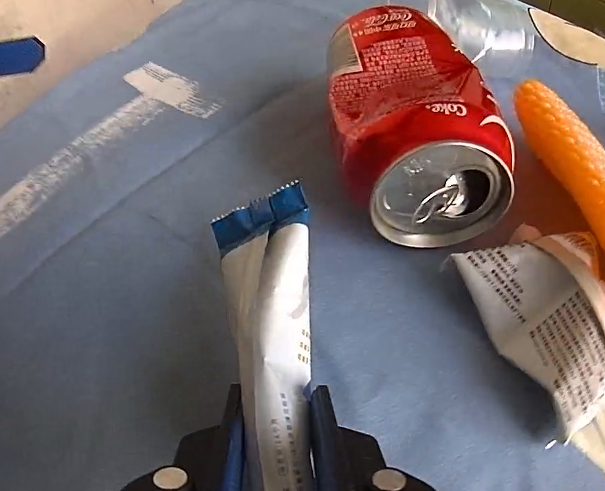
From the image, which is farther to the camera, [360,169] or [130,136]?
[130,136]

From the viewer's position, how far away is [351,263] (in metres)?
0.168

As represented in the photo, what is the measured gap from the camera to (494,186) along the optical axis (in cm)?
13.7

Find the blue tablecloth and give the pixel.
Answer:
(117, 341)

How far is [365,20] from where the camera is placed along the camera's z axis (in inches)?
7.00

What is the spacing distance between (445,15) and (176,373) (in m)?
0.229

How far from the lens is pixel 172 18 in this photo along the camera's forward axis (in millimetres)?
358

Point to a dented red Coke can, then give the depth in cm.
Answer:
[419, 135], 12.7 cm

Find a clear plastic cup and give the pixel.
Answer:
[474, 18]

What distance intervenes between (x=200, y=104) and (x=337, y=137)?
0.131 metres

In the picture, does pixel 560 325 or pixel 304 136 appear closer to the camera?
pixel 560 325

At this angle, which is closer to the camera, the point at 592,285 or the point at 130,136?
the point at 592,285

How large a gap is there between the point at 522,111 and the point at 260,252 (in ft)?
0.448

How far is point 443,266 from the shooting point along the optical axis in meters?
0.164

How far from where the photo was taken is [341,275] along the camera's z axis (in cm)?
16.5

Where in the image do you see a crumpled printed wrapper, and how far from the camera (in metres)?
(548, 319), 0.124 metres

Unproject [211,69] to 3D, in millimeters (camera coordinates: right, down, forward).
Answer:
(-62, -126, 278)

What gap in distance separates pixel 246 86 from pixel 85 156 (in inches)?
4.33

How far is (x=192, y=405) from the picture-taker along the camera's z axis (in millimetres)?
137

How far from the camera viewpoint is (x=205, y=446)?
0.085 m

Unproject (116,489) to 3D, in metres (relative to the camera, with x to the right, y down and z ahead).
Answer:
(-0.065, 0.084, 0.119)
